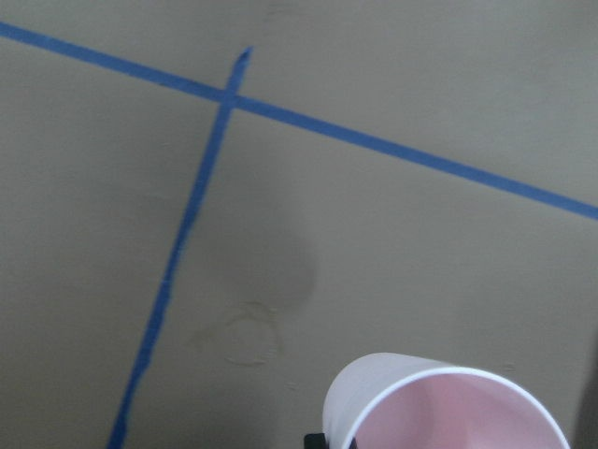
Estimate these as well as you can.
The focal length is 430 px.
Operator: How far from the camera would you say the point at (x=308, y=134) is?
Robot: 29.9 centimeters
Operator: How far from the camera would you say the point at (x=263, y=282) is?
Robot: 29.0 centimeters
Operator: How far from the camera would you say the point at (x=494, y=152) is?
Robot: 31.2 centimeters
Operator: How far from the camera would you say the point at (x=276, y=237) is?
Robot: 29.2 centimeters
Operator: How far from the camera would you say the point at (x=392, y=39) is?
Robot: 31.0 centimeters
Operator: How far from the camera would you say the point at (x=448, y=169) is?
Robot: 30.8 centimeters
